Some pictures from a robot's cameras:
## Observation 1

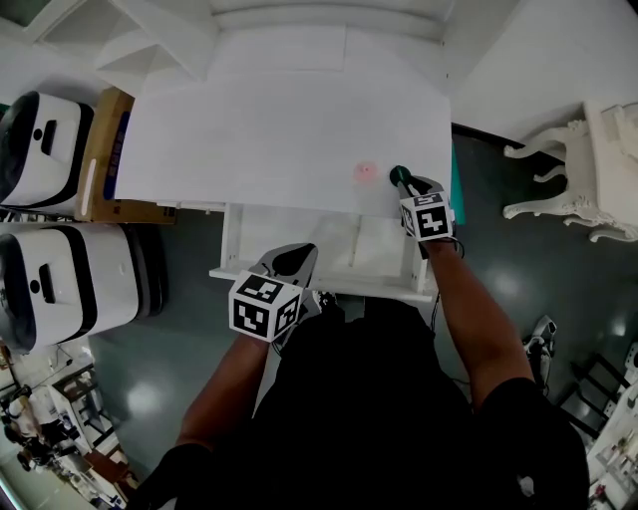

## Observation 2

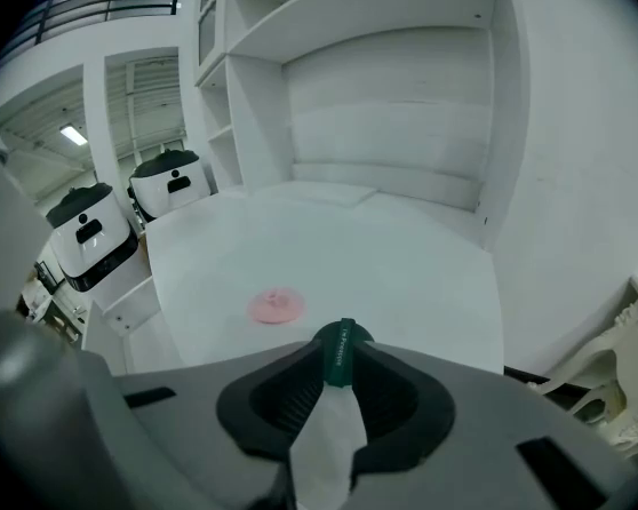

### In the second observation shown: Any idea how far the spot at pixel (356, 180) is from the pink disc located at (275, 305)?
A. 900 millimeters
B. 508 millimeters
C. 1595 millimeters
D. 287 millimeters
B

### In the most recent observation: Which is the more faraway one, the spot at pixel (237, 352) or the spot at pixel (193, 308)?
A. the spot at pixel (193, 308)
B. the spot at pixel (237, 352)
A

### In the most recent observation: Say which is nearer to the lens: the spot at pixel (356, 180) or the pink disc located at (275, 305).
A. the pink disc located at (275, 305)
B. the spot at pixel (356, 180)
A

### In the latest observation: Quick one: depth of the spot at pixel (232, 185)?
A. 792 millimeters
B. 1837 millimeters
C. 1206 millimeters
A

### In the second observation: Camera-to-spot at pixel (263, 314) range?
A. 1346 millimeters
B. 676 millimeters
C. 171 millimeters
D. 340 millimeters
C

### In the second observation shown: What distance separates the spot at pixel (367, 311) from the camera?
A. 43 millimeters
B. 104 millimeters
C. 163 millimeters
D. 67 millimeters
C

